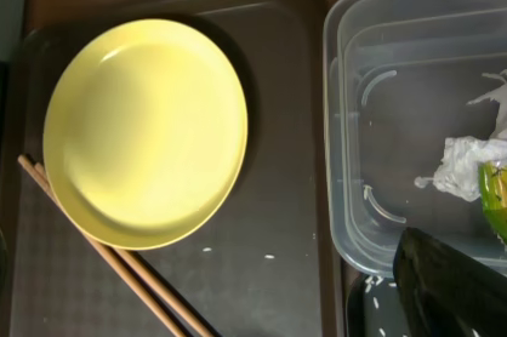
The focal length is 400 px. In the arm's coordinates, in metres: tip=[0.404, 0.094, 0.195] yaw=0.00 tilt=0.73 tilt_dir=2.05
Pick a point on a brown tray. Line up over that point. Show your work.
Brown tray: pixel (260, 296)
Spot straight below the gripper: (303, 221)
Offset right in the image ≈ -0.032 m
Offset up in the image ≈ -0.053 m
Image right, in the arm's axes = (cos(yaw), sin(yaw)) = (cos(0.00), sin(0.00)) = (1.000, 0.000)
Image up, in the arm's axes = (-sin(yaw), cos(yaw)) = (0.000, 1.000)
Move = offset right * image right + offset up * image up = -0.032 * (1.000, 0.000) + (-0.053) * (0.000, 1.000) = (-0.032, -0.053) m
New position = tip + move = (0.404, 0.094) + (-0.032, -0.053) = (0.372, 0.041) m
Distance to move = sqrt((-0.032)^2 + (-0.053)^2) = 0.062 m
Already lined up (within 0.02 m)? 0.062 >= 0.02, so no
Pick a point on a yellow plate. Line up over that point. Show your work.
Yellow plate: pixel (146, 135)
Spot straight below the gripper: (303, 221)
Offset right in the image ≈ -0.125 m
Offset up in the image ≈ 0.067 m
Image right, in the arm's axes = (cos(yaw), sin(yaw)) = (cos(0.00), sin(0.00)) = (1.000, 0.000)
Image up, in the arm's axes = (-sin(yaw), cos(yaw)) = (0.000, 1.000)
Move = offset right * image right + offset up * image up = -0.125 * (1.000, 0.000) + 0.067 * (0.000, 1.000) = (-0.125, 0.067) m
New position = tip + move = (0.404, 0.094) + (-0.125, 0.067) = (0.279, 0.161) m
Distance to move = sqrt((-0.125)^2 + 0.067^2) = 0.142 m
Already lined up (within 0.02 m)? 0.142 >= 0.02, so no
